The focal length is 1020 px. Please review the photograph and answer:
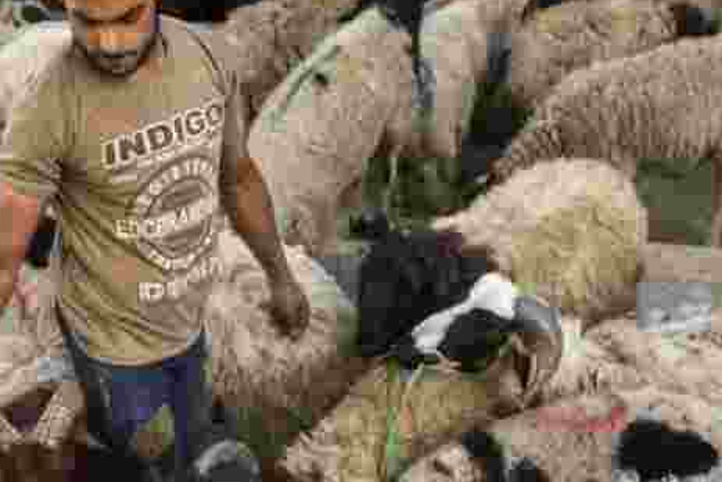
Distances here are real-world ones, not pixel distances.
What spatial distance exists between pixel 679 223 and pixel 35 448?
544 centimetres

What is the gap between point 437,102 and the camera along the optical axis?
715cm

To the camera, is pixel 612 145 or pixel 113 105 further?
pixel 612 145

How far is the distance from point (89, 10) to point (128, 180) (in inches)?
17.6

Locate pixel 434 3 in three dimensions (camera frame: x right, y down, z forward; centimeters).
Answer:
(54, -186, 854)

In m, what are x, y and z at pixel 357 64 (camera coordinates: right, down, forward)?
(-0.04, -1.08, 6.55)

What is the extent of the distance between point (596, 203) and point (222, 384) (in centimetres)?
212

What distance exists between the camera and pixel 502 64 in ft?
26.6

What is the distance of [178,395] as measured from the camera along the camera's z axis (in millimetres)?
3050

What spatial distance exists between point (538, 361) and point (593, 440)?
378mm

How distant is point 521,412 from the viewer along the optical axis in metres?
3.81

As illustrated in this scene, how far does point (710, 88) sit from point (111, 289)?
16.4 feet

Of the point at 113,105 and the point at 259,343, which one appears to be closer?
the point at 113,105

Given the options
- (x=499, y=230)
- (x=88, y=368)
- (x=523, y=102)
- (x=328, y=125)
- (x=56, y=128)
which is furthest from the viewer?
(x=523, y=102)

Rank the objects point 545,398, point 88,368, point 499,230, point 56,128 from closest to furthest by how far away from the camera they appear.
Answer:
point 56,128 < point 88,368 < point 545,398 < point 499,230

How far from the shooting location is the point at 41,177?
2417 millimetres

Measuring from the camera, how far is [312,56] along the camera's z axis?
6.60 meters

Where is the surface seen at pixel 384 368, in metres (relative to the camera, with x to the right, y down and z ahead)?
(0.08, 0.49, 3.94)

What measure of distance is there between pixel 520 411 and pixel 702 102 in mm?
3525

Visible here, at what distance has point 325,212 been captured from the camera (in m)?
6.07

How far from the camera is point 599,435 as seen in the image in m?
3.50

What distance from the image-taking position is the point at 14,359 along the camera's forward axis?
379 cm
